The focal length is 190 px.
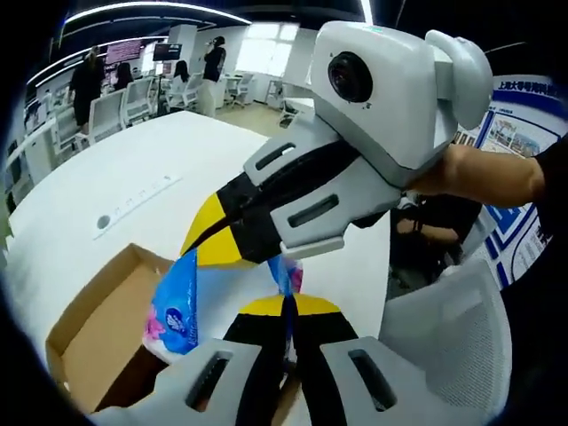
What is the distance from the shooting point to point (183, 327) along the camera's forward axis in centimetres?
7.7

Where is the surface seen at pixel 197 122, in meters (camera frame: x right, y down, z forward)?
(-0.444, -0.417, 0.743)

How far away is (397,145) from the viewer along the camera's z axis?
60mm

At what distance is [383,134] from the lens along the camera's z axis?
0.062 meters

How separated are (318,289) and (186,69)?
10.618ft

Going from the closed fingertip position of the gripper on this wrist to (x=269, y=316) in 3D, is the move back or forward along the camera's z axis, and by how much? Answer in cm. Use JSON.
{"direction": "back", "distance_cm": 4.7}

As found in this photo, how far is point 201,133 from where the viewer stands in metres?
0.662

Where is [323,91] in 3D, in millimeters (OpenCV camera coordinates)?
(16, -59, 79)

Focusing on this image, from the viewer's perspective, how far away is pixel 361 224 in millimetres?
105

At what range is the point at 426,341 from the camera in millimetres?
188

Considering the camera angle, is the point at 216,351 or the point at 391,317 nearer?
the point at 216,351

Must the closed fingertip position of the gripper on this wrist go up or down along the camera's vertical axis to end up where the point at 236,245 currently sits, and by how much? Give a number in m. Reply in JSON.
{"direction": "up", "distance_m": 0.033}

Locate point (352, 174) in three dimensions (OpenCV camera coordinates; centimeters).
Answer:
(3.0, -1.7, 8.6)

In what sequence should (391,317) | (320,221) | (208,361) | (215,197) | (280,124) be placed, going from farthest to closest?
(280,124) > (391,317) > (215,197) > (320,221) > (208,361)

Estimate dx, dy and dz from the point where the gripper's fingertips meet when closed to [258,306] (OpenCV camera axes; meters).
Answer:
(-0.014, -0.002, -0.039)

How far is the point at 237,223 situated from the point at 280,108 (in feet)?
16.145

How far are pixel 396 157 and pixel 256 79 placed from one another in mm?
5288

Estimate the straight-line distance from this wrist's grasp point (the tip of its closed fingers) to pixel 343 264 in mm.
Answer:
277

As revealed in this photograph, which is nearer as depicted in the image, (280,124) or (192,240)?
(192,240)

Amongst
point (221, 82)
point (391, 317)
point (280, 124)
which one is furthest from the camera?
point (221, 82)

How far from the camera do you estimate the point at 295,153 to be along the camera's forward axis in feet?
0.337

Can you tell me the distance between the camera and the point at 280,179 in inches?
4.00

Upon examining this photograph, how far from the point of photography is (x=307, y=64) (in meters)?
3.717

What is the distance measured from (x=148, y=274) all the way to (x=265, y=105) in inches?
203.67

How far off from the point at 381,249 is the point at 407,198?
827 mm

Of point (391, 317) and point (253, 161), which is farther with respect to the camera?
point (391, 317)

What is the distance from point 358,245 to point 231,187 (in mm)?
384
